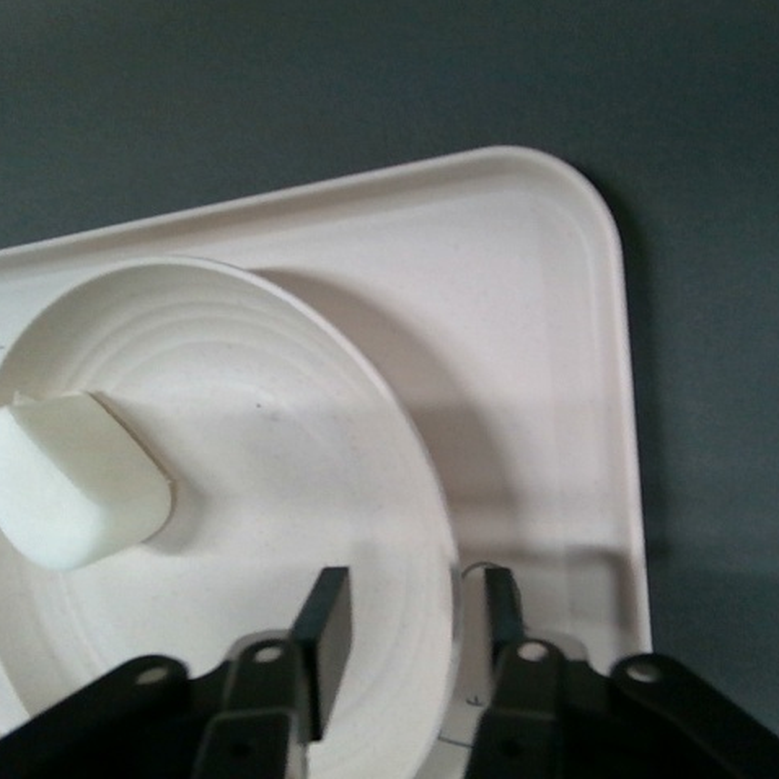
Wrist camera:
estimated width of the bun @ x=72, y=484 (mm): 58
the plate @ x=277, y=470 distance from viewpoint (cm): 21.3
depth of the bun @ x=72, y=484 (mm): 193
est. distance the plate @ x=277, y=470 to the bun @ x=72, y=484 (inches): 2.4
